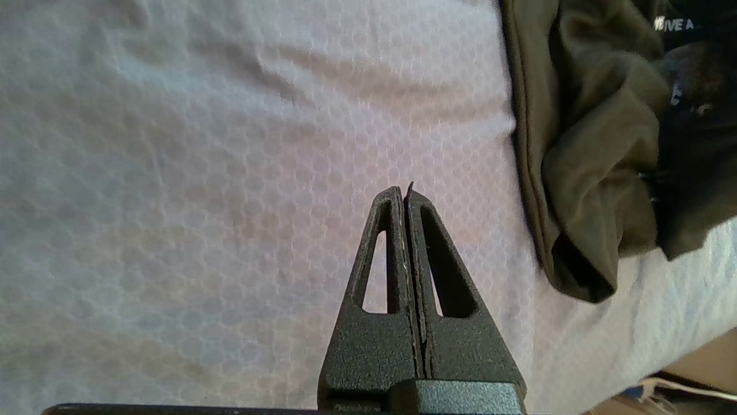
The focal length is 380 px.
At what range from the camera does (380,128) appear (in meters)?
0.176

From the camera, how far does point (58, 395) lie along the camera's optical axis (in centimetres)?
12.3

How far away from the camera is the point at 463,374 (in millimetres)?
71

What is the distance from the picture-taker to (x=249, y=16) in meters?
0.140

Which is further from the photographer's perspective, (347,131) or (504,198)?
(504,198)

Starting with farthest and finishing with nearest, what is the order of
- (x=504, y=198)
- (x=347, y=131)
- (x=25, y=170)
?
(x=504, y=198) > (x=347, y=131) > (x=25, y=170)

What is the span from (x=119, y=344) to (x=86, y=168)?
61 mm

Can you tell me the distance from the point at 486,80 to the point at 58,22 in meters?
0.190

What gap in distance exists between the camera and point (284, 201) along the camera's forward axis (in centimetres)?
15.2

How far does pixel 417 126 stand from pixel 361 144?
0.117 feet

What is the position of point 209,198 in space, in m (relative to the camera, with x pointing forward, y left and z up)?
(0.138, 0.059, 0.005)

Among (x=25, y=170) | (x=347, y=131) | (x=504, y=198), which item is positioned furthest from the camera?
(x=504, y=198)

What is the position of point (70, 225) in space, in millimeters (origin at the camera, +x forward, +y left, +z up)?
(120, 97, -4)

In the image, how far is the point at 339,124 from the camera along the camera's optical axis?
0.535 feet

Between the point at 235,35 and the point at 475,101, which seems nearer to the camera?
the point at 235,35

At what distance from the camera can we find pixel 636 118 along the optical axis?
0.249 metres

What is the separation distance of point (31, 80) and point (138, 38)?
0.109 ft

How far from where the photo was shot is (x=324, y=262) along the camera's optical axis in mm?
164

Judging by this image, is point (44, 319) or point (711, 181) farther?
point (711, 181)

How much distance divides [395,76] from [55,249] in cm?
14.9

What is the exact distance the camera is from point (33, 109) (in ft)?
0.372

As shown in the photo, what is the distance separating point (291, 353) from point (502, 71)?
0.625 ft

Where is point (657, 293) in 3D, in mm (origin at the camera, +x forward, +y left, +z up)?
(355, -276, -77)
